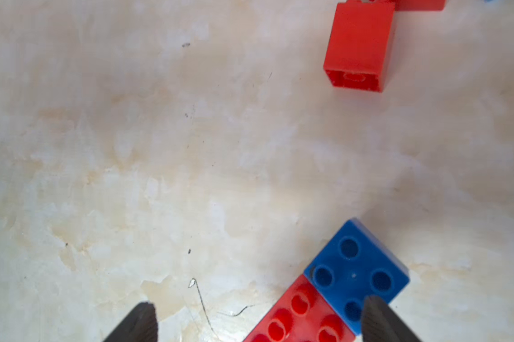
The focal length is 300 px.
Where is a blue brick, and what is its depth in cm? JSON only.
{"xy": [353, 271], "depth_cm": 13.0}
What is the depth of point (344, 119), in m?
0.199
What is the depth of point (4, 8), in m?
0.397
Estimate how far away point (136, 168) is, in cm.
26.5
